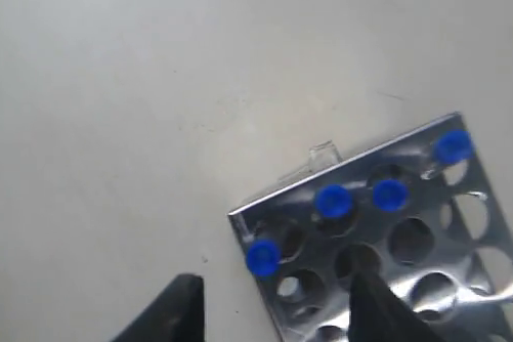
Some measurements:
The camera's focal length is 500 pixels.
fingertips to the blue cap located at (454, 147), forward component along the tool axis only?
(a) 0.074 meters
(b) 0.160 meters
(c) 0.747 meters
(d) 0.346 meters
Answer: a
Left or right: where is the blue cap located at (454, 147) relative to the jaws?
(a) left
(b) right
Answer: b
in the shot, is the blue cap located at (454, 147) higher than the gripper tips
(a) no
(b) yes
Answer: b
